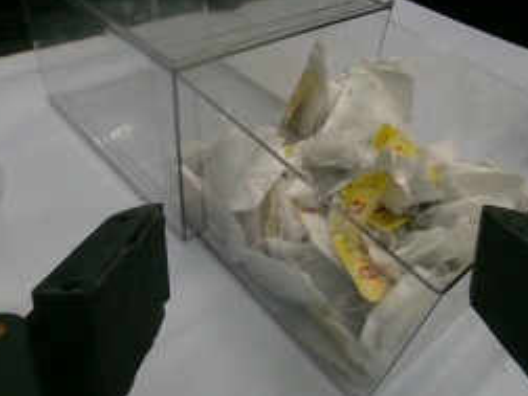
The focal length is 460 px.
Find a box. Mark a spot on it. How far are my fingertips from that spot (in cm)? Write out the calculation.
Where the fingertips would meet: at (315, 237), depth ≈ 11.4 cm
Box: at (321, 141), depth ≈ 23.2 cm
Forward = object depth − fingertip depth = 23.2 − 11.4 = 11.8 cm
Right of the fingertips ≈ 1.3 cm
Down from the fingertips ≈ -4.1 cm
Distance = √(forward² + right² + down²) = √(11.8² + 1.3² + (-4.1)²) = 12.6 cm
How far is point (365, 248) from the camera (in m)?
0.17
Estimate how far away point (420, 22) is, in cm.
56.2
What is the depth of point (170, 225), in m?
0.28
